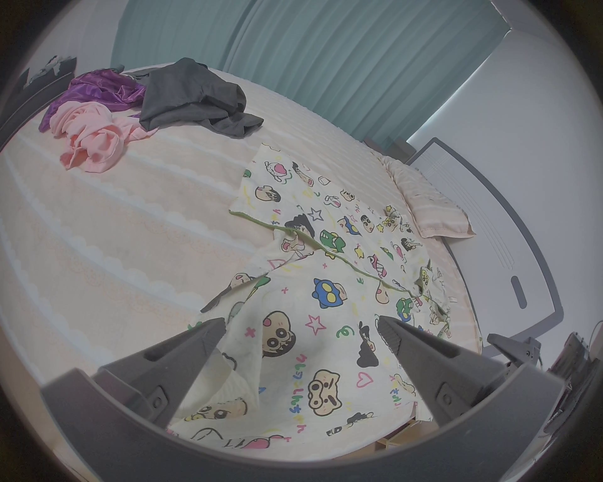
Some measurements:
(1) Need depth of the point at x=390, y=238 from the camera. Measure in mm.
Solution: 384 millimetres
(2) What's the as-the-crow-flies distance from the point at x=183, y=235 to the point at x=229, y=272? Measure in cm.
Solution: 6.6 centimetres
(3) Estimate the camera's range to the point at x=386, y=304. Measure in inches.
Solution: 9.5 inches
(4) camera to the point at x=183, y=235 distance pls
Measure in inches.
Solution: 6.0 inches
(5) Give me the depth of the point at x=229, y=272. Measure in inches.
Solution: 6.2 inches
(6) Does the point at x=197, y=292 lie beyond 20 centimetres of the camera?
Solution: nope
